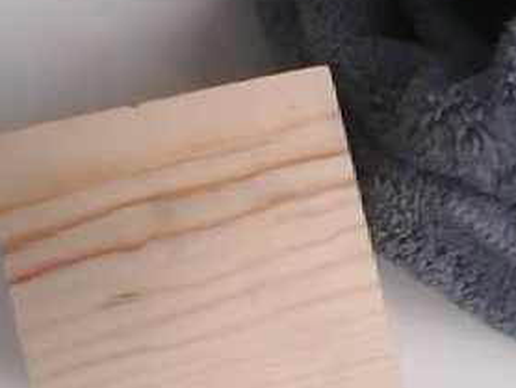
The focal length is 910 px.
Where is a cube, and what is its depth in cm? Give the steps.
Pixel: (188, 271)
Edge pixels: (13, 315), (367, 234)
Size in the image = sqrt((367 - 13)^2 + (315 - 234)^2) = 363 px
Actual size ≈ 7.7 cm
Distance from the camera = focal length * actual size / size in the image = 910 * 7.7 / 363 = 19.3 cm
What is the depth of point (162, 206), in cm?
19.3
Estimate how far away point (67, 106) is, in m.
0.273
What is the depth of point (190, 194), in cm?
19.3
